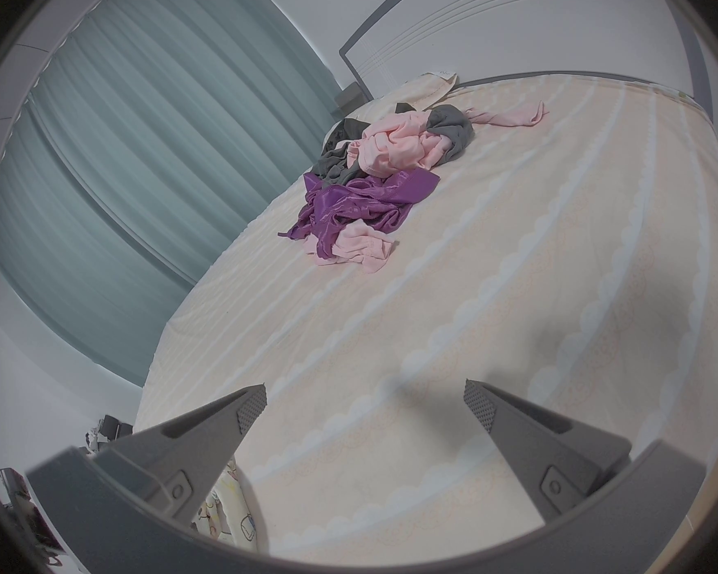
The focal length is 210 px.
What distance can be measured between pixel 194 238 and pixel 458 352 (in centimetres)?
164.0

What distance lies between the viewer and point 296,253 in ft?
1.33

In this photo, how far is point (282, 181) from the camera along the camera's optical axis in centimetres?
127.5

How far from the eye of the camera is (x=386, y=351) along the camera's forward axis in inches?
6.99

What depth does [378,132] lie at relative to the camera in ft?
1.03

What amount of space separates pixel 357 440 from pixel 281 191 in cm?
147.9

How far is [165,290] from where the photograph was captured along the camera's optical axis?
1.26 metres

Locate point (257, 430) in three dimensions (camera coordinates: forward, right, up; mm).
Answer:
(200, -115, -163)

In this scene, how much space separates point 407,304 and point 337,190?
20.5cm

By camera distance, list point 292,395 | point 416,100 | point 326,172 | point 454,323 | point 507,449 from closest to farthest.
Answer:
point 507,449 < point 454,323 < point 292,395 < point 326,172 < point 416,100

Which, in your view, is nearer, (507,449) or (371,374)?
(507,449)

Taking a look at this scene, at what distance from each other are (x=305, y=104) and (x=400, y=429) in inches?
67.84

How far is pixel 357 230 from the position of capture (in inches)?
9.41

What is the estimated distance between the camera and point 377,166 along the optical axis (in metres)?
0.30

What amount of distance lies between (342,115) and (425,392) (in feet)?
5.47

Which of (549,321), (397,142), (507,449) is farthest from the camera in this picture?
(397,142)

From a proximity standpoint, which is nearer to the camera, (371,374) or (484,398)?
(484,398)

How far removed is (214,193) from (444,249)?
148.6cm

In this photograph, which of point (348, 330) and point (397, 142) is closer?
point (348, 330)

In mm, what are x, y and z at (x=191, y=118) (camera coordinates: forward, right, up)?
(840, -1011, 1007)

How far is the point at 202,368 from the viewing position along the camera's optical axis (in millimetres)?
374

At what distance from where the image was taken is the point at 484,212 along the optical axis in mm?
201

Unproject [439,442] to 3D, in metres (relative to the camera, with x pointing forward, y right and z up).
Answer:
(0.113, 0.052, -0.101)
